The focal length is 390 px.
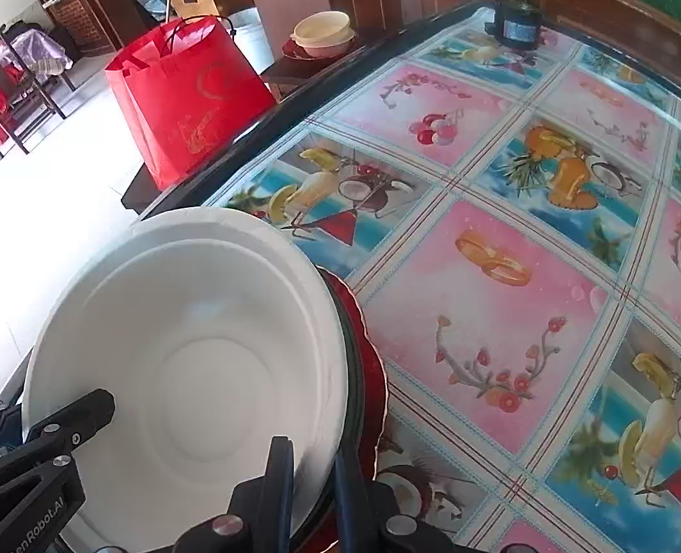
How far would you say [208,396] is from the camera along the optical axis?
0.575ft

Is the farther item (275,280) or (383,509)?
(275,280)

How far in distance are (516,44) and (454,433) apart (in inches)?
17.69

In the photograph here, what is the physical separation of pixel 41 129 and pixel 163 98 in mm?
2832

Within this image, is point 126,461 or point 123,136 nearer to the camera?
point 126,461

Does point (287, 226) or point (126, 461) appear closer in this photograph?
point (126, 461)

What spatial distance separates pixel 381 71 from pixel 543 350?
316 mm

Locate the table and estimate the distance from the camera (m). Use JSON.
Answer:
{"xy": [536, 323], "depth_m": 0.215}

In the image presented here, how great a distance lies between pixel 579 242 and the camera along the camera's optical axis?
0.788 feet

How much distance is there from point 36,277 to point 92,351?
1.704 metres

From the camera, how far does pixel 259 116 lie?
1.154ft

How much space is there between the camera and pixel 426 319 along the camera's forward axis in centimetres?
22.6

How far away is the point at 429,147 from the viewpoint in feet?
0.995

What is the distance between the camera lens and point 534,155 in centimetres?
28.8

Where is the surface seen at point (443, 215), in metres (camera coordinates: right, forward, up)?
(0.071, 0.264, 0.043)

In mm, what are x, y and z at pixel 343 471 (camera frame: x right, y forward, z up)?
(1, 94, -51)

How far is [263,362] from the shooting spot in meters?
0.174

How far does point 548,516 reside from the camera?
0.157 meters
